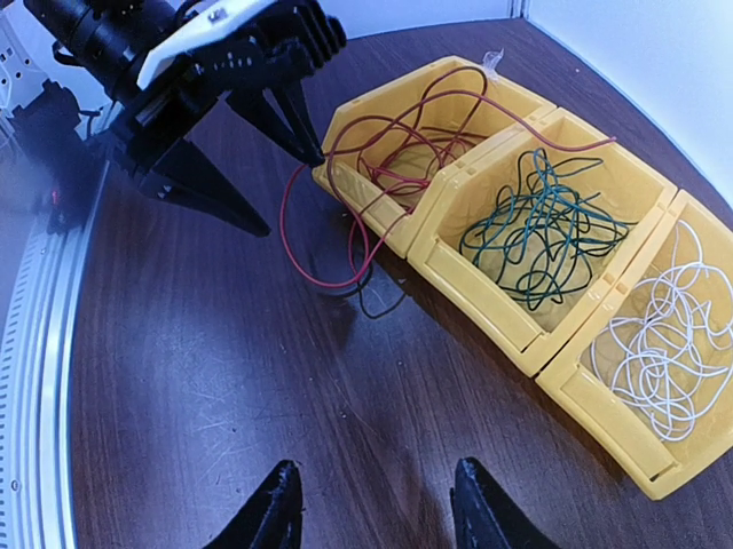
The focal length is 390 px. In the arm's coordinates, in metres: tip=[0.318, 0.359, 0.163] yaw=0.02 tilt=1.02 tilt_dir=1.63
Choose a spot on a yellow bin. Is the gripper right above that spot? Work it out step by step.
Yellow bin: at (391, 100)
Going straight down, the gripper lands at: (396, 495)
Offset right in the picture ≈ 0.013 m
Offset up in the picture ≈ 0.296 m
Picture right, in the arm's axes = (cos(yaw), sin(yaw)) = (cos(0.02), sin(0.02)) = (1.000, 0.020)
Picture up, in the arm's axes = (-sin(yaw), cos(yaw)) = (-0.020, 1.000)
Move = offset right × picture right + offset up × picture up = 0.013 × (1.000, 0.020) + 0.296 × (-0.020, 1.000) = (0.007, 0.296) m
New position = tip + move = (0.318, 0.359) + (0.007, 0.296) = (0.325, 0.655) m
Distance to move = √(0.007² + 0.296²) = 0.296 m
Lined up (within 0.02 m)? 0.296 ≥ 0.02, so no
